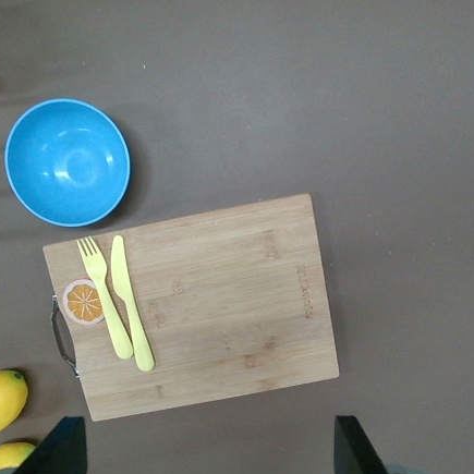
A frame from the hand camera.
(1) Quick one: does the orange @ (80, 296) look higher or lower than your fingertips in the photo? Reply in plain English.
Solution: In the photo, the orange @ (80, 296) appears higher than the fingertips.
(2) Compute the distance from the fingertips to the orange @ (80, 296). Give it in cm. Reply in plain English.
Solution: The Euclidean distance from the gripper fingertips to the orange @ (80, 296) is 39.8 cm.
